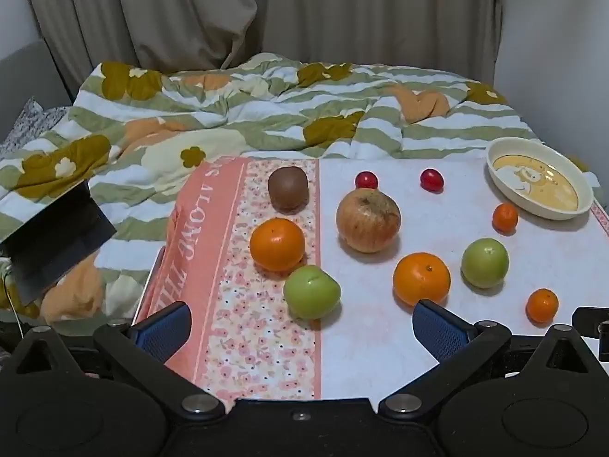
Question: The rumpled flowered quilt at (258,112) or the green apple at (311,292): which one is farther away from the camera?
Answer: The rumpled flowered quilt.

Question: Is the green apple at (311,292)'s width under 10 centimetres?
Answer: Yes.

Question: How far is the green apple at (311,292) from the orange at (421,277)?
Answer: 10.5 centimetres.

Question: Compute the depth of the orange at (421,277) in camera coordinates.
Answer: 31.3 centimetres.

